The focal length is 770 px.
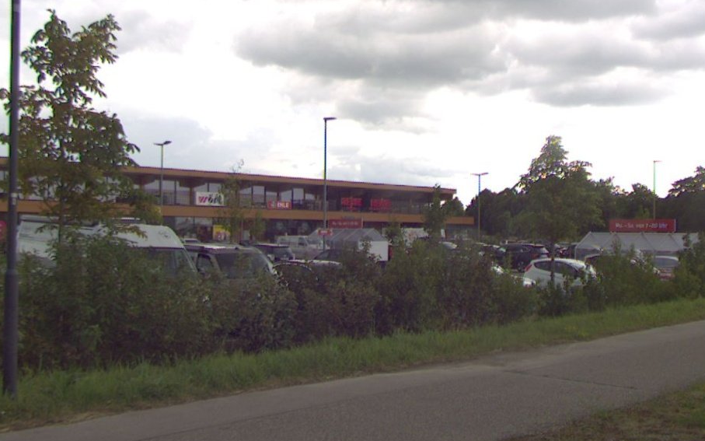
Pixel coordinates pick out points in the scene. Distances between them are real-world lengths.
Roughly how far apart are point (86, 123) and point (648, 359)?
8441 mm

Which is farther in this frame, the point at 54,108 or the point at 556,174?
the point at 556,174

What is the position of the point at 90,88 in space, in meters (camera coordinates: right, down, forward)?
(-4.04, -1.96, 11.86)

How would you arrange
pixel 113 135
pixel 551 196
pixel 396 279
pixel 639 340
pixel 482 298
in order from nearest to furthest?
pixel 639 340 < pixel 113 135 < pixel 396 279 < pixel 482 298 < pixel 551 196

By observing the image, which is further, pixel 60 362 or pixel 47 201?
pixel 47 201

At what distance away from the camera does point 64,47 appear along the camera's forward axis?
11.7 meters

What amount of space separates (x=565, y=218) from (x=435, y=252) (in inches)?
288

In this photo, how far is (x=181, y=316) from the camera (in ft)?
32.6

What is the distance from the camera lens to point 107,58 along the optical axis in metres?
11.6

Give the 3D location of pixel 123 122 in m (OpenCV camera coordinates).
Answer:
(-3.43, -1.41, 11.48)

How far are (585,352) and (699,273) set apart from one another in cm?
1709

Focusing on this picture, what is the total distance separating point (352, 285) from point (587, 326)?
4323mm

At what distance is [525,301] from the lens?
1705 centimetres

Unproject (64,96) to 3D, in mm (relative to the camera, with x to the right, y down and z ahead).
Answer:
(-4361, -1804, 11652)

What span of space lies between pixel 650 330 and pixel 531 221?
28.5ft

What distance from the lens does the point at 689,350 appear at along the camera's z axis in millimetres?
10160

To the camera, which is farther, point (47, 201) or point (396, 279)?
point (396, 279)

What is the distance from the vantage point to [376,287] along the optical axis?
14092 millimetres

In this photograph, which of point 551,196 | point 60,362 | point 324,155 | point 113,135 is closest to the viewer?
point 60,362

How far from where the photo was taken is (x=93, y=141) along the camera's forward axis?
11936 millimetres

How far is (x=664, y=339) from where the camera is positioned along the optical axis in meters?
11.4

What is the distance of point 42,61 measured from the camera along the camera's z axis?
11735mm

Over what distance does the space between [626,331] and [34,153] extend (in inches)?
367
